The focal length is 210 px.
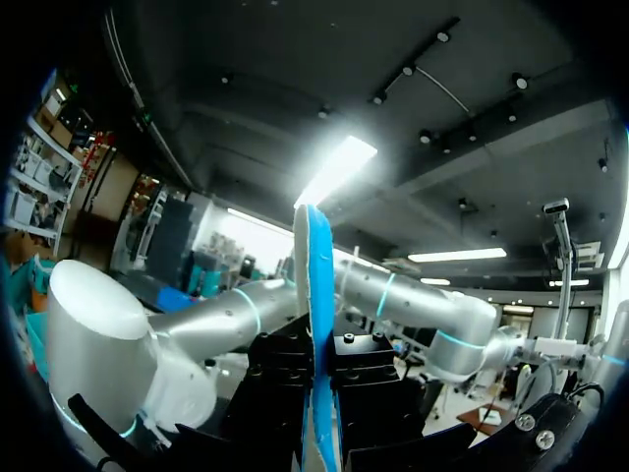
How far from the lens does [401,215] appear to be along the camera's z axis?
3.301 metres

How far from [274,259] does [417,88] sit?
4105 mm

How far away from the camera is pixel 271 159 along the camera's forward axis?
2969mm

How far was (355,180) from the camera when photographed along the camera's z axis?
2849mm

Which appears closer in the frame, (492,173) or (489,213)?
(492,173)

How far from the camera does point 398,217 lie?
340.6 cm

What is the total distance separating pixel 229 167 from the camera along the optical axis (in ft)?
11.575

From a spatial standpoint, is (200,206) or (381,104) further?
(200,206)

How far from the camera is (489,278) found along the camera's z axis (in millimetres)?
3958

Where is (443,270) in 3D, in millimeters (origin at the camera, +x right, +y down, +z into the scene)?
(3053, 720, 4498)

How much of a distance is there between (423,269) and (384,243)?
1279mm

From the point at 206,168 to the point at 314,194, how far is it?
9.395 ft

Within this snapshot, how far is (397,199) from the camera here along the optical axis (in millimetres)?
2620

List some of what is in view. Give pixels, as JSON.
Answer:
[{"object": "insole", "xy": [316, 295]}]

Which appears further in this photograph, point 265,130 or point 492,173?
point 265,130

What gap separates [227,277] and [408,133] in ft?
12.500

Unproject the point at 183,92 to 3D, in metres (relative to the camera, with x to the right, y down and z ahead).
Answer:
(-1.919, -2.077, 1.842)

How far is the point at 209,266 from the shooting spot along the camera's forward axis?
5.539ft
